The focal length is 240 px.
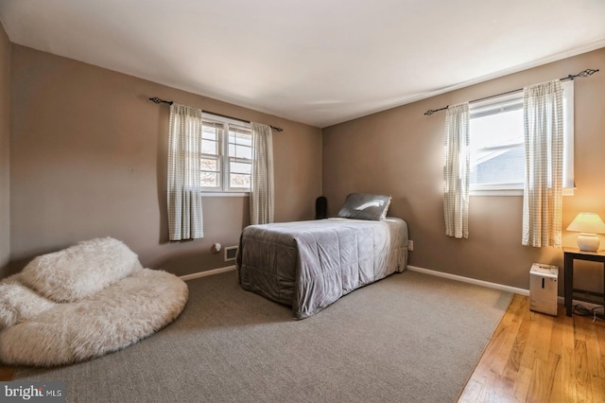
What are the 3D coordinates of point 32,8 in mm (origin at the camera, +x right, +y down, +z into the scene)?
(-1901, -1355, 1705)

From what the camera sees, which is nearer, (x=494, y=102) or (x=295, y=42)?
(x=295, y=42)

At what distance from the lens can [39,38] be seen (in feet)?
6.59

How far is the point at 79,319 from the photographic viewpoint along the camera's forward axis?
1556mm

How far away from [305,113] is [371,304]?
9.34 feet

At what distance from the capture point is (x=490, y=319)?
77.4 inches

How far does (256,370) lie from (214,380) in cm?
23

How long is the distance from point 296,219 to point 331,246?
6.18 ft

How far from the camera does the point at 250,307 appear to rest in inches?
85.6

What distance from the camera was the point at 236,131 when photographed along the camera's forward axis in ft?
11.2

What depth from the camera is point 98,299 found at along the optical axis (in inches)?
71.6

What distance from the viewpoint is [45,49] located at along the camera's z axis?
2160 mm

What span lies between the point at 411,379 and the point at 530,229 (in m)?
2.04

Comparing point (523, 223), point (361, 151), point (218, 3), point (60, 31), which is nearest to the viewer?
point (218, 3)

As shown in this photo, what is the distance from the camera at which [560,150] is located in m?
2.20

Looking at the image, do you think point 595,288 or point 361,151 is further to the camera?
point 361,151

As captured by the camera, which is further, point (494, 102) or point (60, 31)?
point (494, 102)

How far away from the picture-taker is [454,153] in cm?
283

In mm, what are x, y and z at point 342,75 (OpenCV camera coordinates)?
(433, -1360, 2609)

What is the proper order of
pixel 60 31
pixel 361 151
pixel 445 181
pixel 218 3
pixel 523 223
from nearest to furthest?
pixel 218 3 → pixel 60 31 → pixel 523 223 → pixel 445 181 → pixel 361 151

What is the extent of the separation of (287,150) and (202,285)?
2.36 metres

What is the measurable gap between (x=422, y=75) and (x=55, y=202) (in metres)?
3.83

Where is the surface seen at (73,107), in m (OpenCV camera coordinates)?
(-2.18, -0.89, 2.30)
